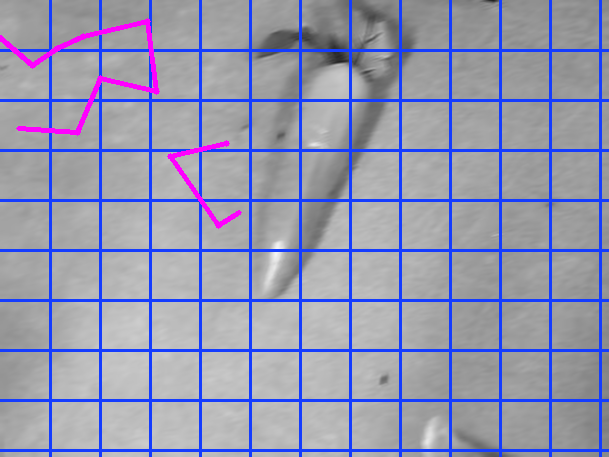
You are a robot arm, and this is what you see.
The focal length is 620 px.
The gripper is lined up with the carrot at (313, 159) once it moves 53mm to the right and 29mm up.
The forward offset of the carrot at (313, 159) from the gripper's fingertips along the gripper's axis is 239mm.
